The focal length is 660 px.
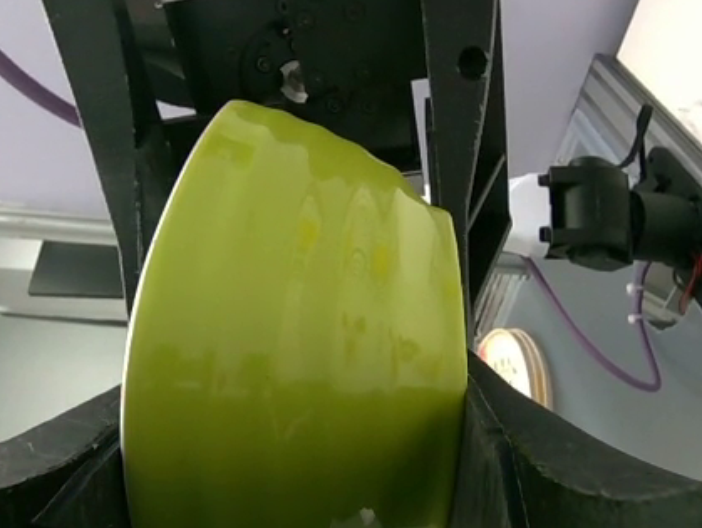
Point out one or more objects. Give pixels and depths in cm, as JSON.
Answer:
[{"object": "bowl", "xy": [302, 413], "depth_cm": 9.6}]

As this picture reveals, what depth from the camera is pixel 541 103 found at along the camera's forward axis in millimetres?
831

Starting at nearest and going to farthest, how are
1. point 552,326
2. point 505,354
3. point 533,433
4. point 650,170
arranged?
point 533,433, point 650,170, point 552,326, point 505,354

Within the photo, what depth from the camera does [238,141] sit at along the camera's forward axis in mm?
113

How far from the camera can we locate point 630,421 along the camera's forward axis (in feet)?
2.20

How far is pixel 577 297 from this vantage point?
2.630 feet

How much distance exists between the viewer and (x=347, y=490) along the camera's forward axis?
0.10m

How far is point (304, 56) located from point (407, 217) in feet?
0.32

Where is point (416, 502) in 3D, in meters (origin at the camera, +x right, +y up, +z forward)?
(0.011, -0.039, 0.109)

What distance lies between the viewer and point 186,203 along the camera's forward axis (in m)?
0.10

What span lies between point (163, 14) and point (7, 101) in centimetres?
68.8

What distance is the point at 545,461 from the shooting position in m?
0.07

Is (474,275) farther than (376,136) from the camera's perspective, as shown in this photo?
No

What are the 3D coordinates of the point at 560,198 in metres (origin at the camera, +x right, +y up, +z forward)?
(0.174, 0.054, 0.548)

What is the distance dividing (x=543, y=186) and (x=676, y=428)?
0.850 ft

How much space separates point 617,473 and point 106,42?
172 millimetres

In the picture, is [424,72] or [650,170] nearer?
[424,72]

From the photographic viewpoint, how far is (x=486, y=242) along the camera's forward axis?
20.9 cm
